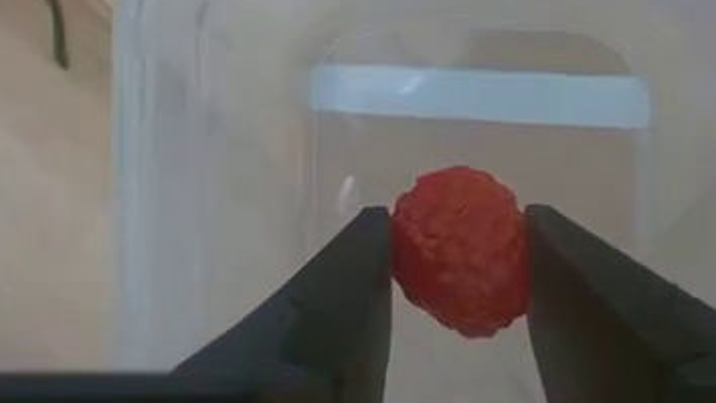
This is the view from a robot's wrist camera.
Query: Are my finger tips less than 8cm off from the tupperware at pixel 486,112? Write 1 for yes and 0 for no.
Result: 1
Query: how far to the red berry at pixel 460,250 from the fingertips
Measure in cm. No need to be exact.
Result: 1cm.
